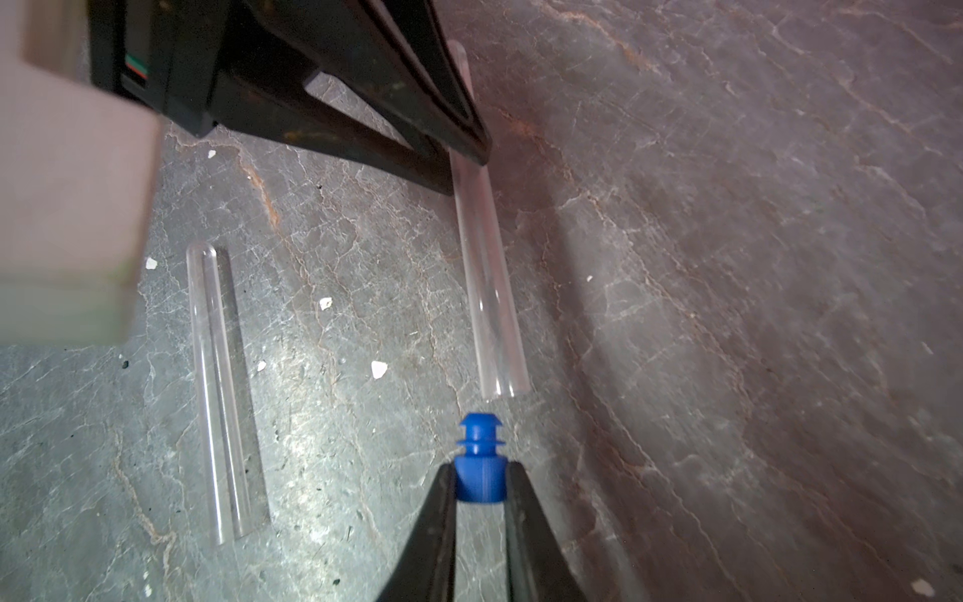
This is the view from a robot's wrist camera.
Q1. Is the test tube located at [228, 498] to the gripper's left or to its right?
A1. Left

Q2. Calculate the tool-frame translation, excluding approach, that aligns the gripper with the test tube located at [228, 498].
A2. Left: 0.117 metres, down: 0.062 metres

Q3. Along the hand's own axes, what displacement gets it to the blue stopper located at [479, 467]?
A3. Right: 0.000 metres, up: 0.012 metres, back: 0.003 metres

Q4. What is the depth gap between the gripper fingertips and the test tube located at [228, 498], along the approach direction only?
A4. 0.039 metres

